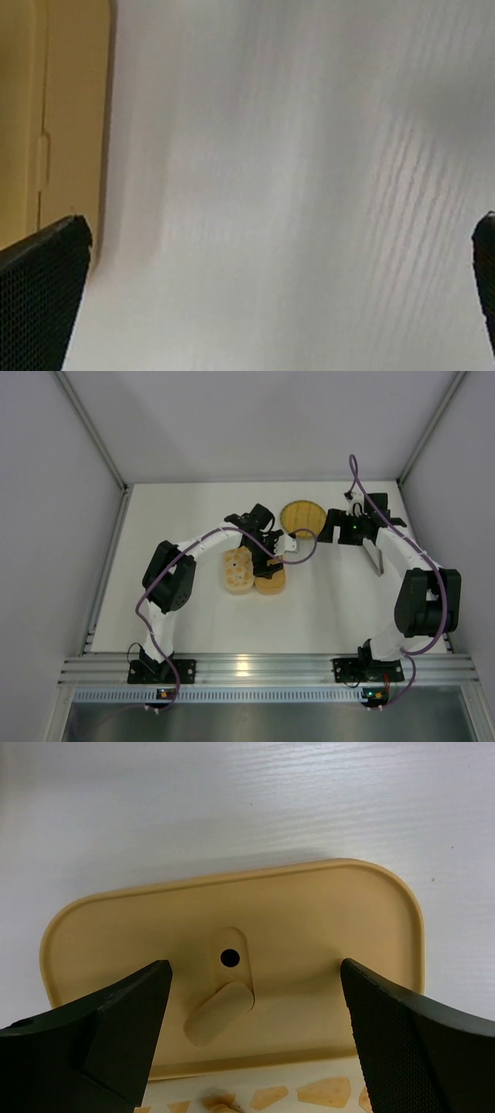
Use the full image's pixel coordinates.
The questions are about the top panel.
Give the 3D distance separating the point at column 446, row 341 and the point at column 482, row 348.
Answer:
13 millimetres
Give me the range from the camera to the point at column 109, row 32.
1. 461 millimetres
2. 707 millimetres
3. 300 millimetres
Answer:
3
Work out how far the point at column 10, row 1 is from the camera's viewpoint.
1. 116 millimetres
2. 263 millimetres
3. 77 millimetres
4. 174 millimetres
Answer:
2
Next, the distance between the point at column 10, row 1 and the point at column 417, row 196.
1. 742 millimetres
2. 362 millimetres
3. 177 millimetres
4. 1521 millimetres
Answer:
3
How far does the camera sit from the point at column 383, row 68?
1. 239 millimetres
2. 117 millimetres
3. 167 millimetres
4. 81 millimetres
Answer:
1
